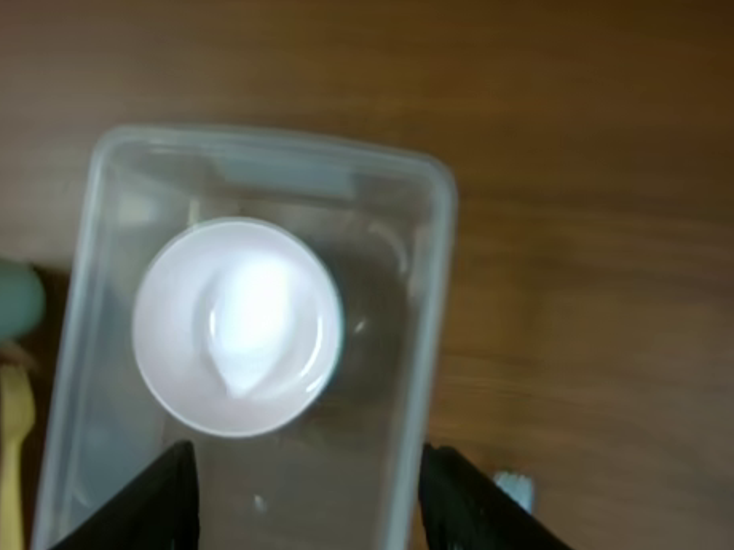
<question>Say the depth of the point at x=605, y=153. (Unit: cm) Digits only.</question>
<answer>33.1</answer>
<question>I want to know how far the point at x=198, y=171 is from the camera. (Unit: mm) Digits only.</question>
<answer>284</answer>
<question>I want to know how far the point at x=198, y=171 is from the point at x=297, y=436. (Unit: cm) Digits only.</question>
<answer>17.9</answer>
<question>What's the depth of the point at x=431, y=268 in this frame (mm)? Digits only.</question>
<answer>242</answer>
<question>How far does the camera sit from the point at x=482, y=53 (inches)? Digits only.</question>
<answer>13.4</answer>
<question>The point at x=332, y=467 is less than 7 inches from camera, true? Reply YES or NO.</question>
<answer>NO</answer>
